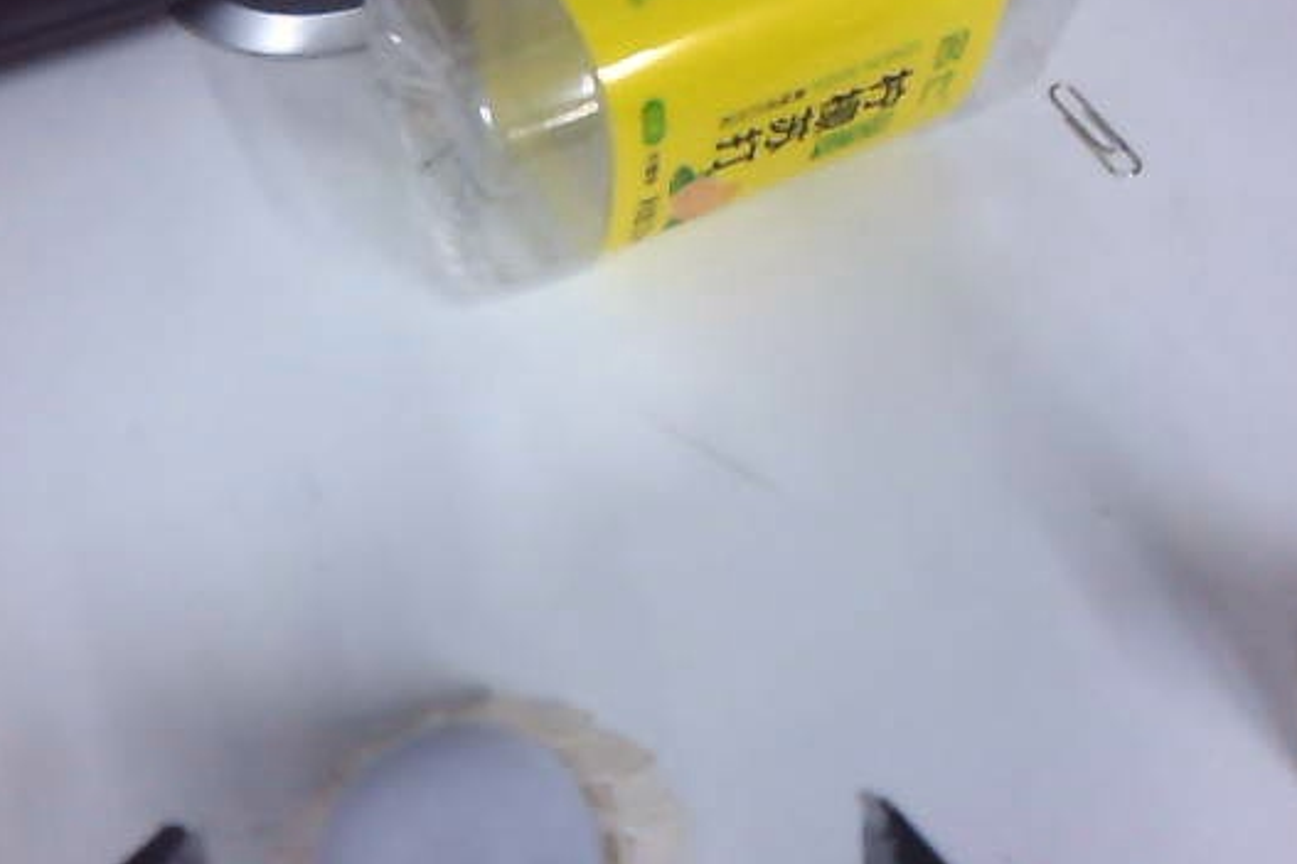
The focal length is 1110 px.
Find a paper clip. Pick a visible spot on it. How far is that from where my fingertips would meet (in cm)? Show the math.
Where the fingertips would meet: at (529, 844), depth ≈ 9.5 cm
Paper clip: at (1086, 121), depth ≈ 25.4 cm
Forward = object depth - fingertip depth = 25.4 - 9.5 = 15.9 cm
Right of the fingertips ≈ 11.1 cm
Down from the fingertips ≈ -10.0 cm
Total distance = √(forward² + right² + down²) = √(15.9² + 11.1² + (-10.0)²) = 21.8 cm
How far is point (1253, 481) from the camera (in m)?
0.214
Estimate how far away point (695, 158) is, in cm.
19.5
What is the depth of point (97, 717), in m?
0.174
